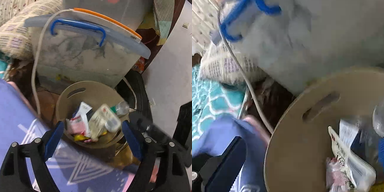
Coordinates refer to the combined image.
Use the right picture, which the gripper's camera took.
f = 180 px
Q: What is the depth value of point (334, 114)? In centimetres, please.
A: About 31.3 centimetres
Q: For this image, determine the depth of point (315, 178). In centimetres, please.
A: About 29.0 centimetres
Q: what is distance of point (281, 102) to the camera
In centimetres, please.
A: About 58.1 centimetres
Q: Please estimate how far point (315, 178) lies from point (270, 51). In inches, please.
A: About 10.5 inches
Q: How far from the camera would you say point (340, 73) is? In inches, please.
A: About 10.6 inches
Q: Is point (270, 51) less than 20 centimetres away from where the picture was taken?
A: No
